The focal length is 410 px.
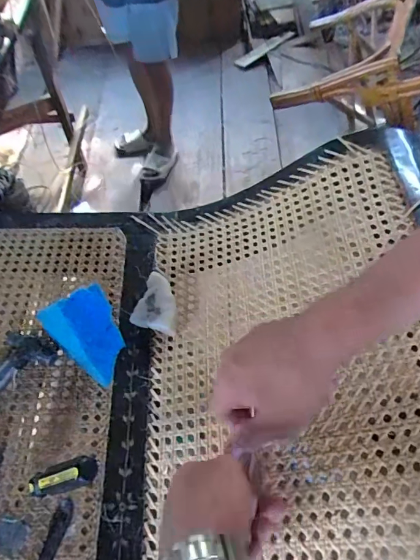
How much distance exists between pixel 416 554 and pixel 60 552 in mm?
291

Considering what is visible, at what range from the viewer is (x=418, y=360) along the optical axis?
1.129 ft

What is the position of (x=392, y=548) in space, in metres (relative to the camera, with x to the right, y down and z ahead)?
(0.130, 0.191, 0.293)

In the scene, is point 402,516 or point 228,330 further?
point 228,330

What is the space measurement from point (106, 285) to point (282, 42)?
206.5 centimetres

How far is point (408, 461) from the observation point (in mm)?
313

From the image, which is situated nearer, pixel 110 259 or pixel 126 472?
pixel 126 472

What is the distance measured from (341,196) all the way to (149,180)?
1307mm

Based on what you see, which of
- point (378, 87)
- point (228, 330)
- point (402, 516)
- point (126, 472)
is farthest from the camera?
point (378, 87)

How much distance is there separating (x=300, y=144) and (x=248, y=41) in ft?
2.635

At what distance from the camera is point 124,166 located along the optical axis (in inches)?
67.77

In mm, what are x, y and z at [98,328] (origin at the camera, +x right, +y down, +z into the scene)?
(-125, 55, 461)

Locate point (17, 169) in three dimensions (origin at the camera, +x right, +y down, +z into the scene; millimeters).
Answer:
(-732, -420, 1565)

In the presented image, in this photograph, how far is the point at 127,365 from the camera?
46.8 cm

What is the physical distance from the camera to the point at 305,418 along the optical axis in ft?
1.014

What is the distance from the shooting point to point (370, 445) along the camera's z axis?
33.1cm

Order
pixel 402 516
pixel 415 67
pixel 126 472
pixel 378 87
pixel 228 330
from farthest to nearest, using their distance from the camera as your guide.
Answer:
pixel 415 67 → pixel 378 87 → pixel 228 330 → pixel 126 472 → pixel 402 516

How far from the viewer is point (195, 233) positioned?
564 millimetres

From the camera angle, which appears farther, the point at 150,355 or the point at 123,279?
the point at 123,279

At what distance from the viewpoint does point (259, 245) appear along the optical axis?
0.496 m

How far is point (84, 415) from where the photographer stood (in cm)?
43.3

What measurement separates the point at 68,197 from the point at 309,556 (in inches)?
57.52

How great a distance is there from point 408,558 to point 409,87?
1.097 meters
